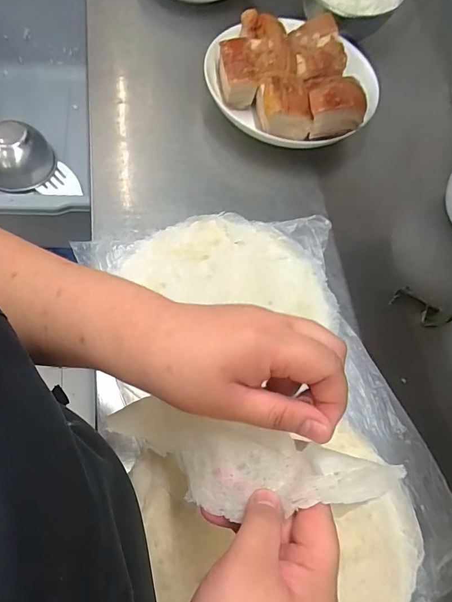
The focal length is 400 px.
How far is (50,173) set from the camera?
897 millimetres

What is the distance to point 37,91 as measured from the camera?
100.8cm

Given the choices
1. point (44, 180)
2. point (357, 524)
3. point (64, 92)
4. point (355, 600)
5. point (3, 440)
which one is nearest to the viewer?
point (3, 440)

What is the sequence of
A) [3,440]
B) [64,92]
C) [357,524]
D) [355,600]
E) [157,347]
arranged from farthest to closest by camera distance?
[64,92] > [357,524] > [355,600] > [157,347] > [3,440]

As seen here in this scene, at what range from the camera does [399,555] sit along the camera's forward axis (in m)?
0.373

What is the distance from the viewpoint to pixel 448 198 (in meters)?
0.651

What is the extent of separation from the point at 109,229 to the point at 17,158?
0.454 metres

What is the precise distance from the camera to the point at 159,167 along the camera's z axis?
62.5 cm

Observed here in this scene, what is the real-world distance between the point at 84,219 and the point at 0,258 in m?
0.405

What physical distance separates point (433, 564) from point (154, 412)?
1.033 feet

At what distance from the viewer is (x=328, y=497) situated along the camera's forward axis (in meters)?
0.220

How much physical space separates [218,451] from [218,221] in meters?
0.381

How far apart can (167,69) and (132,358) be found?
66.1cm

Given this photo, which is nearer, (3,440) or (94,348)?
(3,440)

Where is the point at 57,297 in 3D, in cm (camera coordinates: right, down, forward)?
(-11.6, 0.0, 25.9)

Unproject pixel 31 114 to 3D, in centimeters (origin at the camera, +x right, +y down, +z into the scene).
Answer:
(-48.9, -43.8, 100.7)

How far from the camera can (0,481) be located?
0.159 m

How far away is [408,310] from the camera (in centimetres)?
58.3

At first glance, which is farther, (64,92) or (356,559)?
(64,92)

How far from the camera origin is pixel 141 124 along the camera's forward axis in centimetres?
66.1

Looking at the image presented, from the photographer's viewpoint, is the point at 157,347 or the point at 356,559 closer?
the point at 157,347

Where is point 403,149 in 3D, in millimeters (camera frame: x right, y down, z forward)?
(321, -272, 929)

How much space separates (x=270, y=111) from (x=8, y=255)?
0.452 meters
